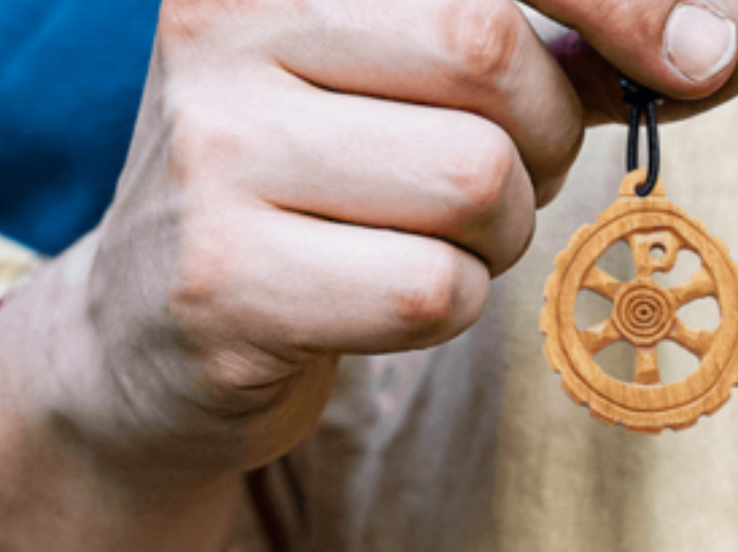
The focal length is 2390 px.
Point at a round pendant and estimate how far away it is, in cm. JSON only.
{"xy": [647, 316], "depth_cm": 42.9}
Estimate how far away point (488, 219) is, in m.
0.412
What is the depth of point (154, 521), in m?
0.479
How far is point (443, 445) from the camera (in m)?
0.506
